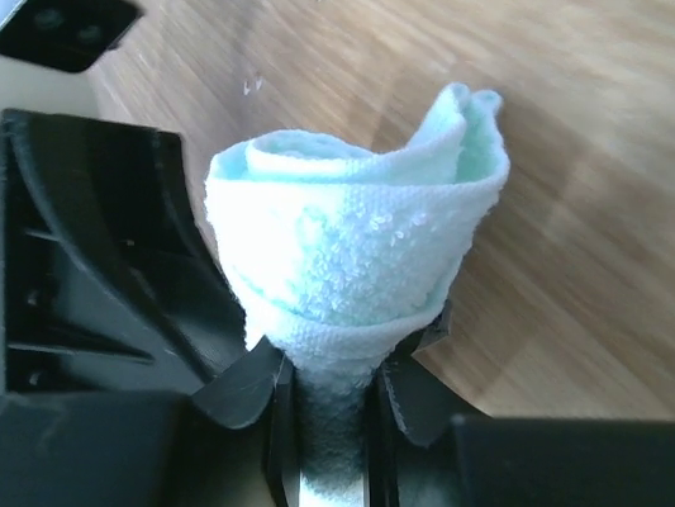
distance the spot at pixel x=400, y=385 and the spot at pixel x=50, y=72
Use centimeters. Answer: 18.4
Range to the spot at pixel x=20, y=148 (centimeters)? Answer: 15.4
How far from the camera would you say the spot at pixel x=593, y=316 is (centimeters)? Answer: 11.7
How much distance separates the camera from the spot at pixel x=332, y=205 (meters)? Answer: 0.083
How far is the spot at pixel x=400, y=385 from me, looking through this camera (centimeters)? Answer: 8.8
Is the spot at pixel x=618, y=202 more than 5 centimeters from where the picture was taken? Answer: Yes
